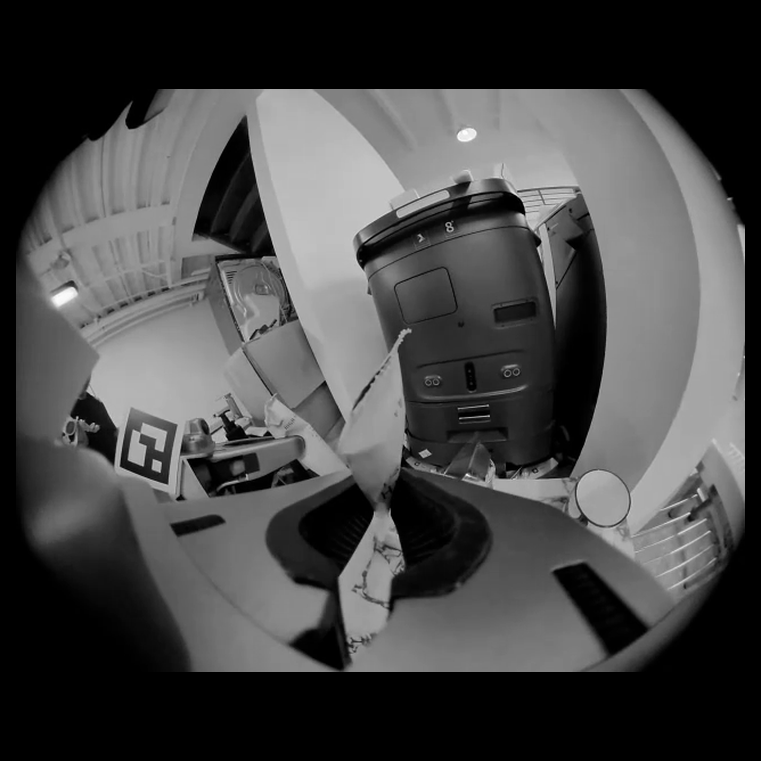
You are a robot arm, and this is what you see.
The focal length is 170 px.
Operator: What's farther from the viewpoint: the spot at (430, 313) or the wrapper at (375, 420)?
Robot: the spot at (430, 313)
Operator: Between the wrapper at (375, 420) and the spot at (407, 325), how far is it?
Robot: 18.1 in
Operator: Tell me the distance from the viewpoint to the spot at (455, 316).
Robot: 16.5 in
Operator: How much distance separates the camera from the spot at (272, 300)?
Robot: 45.3 in
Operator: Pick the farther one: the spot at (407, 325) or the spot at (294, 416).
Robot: the spot at (407, 325)
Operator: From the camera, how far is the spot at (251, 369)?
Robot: 18.8 in
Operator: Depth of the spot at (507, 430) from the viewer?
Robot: 19.2 in
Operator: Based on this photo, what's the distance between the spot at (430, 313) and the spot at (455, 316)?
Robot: 2.7 in
